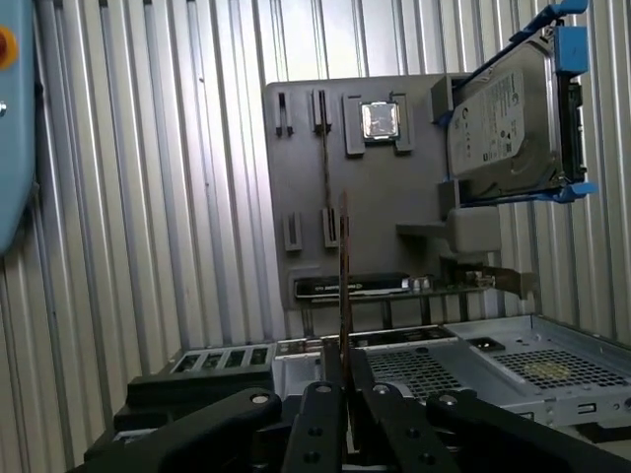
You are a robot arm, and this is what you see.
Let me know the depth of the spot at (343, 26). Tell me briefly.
The range from the camera to the spot at (343, 26) is 37.2 cm.
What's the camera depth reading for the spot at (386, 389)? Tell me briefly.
Relative to the camera, the spot at (386, 389) sits at a depth of 12.0 cm.
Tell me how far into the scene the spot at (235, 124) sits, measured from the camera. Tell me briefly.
The spot at (235, 124) is at a depth of 36.7 cm.
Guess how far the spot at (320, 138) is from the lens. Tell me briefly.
The spot at (320, 138) sits 36.6 cm from the camera.
